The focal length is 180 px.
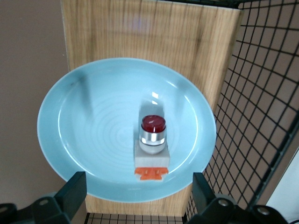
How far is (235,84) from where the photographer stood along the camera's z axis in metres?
0.169

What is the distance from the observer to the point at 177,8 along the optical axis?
153mm

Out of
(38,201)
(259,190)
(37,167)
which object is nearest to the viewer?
(38,201)

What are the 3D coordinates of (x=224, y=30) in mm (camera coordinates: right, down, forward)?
(66, -76, 162)

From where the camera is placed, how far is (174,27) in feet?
0.523

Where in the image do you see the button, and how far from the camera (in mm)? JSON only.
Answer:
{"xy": [152, 142], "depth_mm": 179}

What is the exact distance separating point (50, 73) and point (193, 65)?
278 millimetres

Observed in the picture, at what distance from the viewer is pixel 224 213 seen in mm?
95

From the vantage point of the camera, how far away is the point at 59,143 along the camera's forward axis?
0.207 m

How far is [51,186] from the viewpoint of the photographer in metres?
0.475

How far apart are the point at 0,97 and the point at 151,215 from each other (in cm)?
36.2

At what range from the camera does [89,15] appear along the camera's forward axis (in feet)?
0.496

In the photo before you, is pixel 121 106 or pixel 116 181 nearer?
pixel 121 106

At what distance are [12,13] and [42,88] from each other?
126 mm

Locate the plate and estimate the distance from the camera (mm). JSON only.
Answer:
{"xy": [93, 130], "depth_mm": 207}

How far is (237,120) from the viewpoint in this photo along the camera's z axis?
16.0cm

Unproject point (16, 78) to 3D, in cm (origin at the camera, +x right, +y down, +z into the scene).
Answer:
(-25.2, -6.7, 33.6)

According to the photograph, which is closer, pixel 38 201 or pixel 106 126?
pixel 38 201

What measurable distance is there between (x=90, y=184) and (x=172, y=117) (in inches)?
5.39
